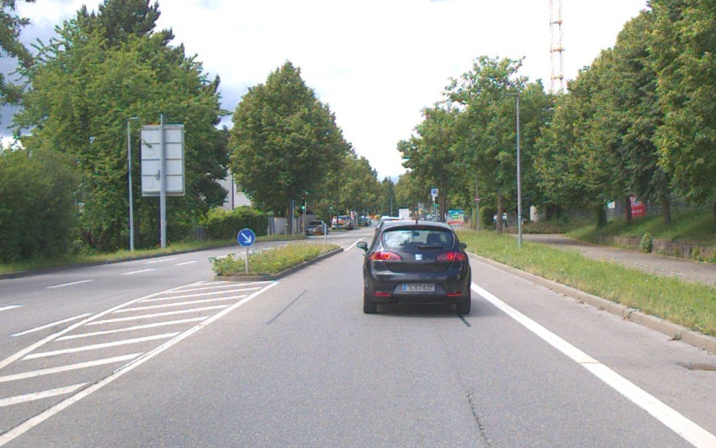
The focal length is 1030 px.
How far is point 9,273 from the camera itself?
100ft

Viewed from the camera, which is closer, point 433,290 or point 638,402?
point 638,402

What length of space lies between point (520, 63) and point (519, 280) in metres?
42.7

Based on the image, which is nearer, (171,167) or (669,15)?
(669,15)

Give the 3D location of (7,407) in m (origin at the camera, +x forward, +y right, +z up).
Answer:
(8.27, -2.76, -1.38)

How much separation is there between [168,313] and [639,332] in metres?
7.18

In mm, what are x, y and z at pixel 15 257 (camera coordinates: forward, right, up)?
(32586, -10671, -994)

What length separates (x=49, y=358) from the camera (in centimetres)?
1108

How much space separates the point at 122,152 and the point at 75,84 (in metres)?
7.15

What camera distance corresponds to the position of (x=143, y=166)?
54.0 meters

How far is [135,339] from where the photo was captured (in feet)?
41.8

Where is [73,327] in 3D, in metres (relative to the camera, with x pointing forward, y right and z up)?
(14.33, -3.89, -1.35)

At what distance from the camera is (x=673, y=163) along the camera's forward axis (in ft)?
110

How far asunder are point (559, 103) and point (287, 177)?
25.0 metres

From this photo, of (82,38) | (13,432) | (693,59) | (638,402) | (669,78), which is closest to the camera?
(13,432)

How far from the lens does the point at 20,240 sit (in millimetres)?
33119

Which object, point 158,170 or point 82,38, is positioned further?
point 82,38

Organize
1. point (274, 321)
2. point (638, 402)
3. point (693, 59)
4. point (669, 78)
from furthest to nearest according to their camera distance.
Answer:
point (669, 78)
point (693, 59)
point (274, 321)
point (638, 402)

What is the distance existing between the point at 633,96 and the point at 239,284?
25844 mm

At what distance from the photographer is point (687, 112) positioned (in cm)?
3258

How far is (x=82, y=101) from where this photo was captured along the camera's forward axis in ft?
185

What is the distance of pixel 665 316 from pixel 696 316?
1167 mm

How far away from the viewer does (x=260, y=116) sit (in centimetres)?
7977
